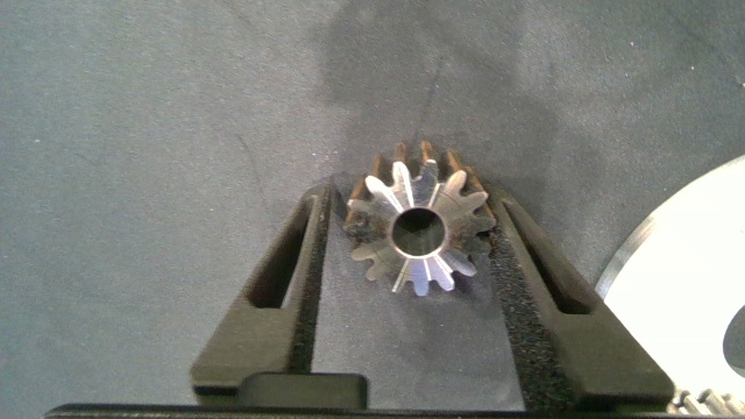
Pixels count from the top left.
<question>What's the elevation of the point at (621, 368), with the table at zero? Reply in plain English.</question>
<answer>It's 69 millimetres up.</answer>
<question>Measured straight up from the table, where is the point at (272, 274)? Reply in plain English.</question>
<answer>It's 51 millimetres up.</answer>
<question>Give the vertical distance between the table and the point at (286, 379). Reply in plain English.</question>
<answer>Its height is 78 millimetres.</answer>
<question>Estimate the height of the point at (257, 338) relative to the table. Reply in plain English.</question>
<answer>It's 69 millimetres up.</answer>
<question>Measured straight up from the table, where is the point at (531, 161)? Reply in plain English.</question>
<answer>Its height is 0 millimetres.</answer>
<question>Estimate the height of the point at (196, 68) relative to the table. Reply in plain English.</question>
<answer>Its height is 0 millimetres.</answer>
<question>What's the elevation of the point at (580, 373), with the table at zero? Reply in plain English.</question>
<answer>It's 71 millimetres up.</answer>
